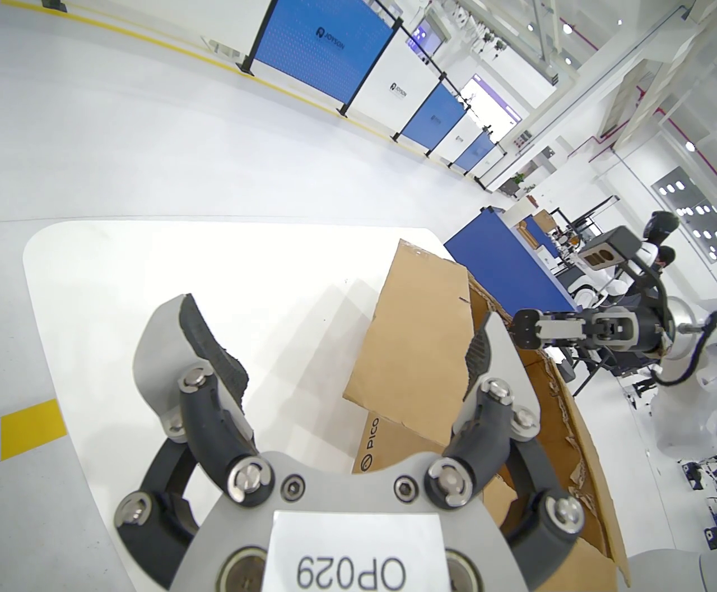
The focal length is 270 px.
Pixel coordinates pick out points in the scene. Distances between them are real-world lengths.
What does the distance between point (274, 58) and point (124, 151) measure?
2046mm

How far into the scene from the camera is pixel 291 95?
2696mm

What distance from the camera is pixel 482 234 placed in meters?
1.137

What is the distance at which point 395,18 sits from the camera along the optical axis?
8.493 feet

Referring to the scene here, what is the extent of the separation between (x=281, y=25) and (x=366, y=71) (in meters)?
1.148

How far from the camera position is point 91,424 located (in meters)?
0.192

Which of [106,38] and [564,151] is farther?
[564,151]

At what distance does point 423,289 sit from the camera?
0.974 ft

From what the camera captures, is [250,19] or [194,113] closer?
[194,113]

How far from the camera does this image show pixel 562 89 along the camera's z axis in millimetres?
4598

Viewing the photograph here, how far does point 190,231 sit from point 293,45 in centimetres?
304.9

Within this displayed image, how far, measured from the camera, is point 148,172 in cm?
115.0

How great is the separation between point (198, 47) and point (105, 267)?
111.88 inches

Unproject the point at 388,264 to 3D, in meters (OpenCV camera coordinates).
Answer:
(0.095, -0.083, 0.621)

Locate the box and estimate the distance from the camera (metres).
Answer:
[420,348], 0.218 metres

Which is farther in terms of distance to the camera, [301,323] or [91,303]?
[301,323]

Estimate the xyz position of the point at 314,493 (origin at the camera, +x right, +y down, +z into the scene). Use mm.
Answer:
(-8, 44, 60)

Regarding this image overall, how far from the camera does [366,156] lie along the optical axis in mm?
3039
